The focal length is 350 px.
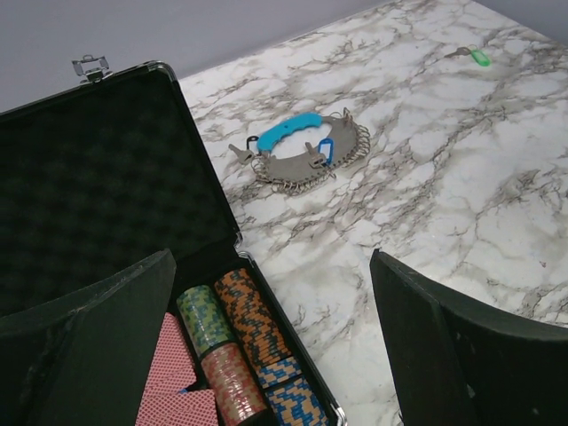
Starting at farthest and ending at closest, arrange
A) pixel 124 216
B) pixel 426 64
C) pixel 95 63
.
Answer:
1. pixel 426 64
2. pixel 95 63
3. pixel 124 216

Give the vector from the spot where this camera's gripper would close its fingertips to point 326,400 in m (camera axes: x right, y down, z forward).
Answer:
(0.043, 0.148, 0.165)

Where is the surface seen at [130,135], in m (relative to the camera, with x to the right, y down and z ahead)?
(-0.142, -0.074, 0.313)

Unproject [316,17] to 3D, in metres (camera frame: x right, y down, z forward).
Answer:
(0.062, -0.416, 0.719)

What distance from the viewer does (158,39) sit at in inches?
23.08

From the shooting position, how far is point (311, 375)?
1.072 ft

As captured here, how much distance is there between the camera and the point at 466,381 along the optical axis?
0.239 ft

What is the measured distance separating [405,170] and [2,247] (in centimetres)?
47.5

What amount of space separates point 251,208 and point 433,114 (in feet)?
1.10

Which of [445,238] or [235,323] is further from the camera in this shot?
[445,238]

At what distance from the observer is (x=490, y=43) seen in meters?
0.66

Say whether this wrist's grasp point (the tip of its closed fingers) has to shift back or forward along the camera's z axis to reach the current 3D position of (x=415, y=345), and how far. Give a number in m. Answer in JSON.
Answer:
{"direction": "back", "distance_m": 0.048}

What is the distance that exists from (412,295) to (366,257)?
1.079 ft

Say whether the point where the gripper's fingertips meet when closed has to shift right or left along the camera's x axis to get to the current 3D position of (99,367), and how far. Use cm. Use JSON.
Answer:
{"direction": "left", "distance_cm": 4.3}

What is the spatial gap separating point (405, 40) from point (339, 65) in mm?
155

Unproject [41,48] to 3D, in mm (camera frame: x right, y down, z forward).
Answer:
(-362, -249, 508)

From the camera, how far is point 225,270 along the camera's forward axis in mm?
383

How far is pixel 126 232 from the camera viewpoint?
1.157 ft

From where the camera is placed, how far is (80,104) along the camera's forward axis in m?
0.28

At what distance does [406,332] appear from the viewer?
109 millimetres

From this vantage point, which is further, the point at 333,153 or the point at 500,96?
the point at 500,96

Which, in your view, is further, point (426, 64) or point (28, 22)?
point (426, 64)

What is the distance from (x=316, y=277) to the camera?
41.5cm

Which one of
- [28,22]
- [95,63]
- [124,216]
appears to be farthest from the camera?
[95,63]

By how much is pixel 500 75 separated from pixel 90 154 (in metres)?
0.66

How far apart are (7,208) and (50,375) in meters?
0.30

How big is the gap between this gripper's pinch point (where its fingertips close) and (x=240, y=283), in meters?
0.23
